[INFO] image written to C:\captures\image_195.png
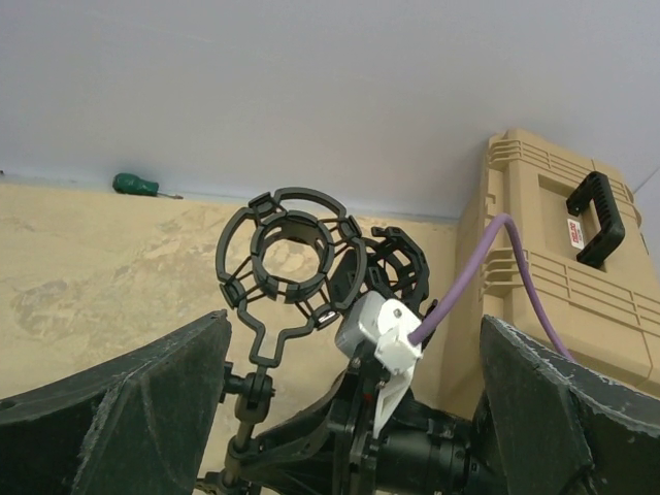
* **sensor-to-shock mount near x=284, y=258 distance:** 67.5 cm.
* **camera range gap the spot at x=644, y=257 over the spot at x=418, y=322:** 27.1 cm.
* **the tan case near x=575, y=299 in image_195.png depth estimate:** 44.0 cm.
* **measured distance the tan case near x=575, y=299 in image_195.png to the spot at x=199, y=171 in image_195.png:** 56.4 cm.
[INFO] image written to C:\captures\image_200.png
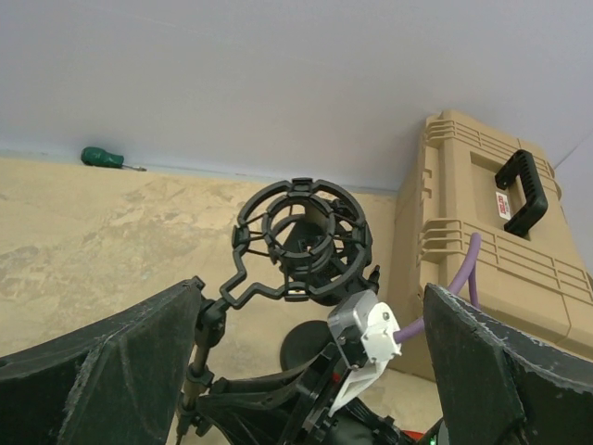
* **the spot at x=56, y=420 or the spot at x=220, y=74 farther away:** The spot at x=220, y=74.
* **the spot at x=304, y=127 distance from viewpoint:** 70.8 cm.
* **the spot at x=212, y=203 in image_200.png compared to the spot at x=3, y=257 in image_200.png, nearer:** The spot at x=3, y=257 in image_200.png.
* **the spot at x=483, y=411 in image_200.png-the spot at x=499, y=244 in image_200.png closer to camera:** The spot at x=483, y=411 in image_200.png.
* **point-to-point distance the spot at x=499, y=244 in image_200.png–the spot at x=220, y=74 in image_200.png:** 46.5 cm.
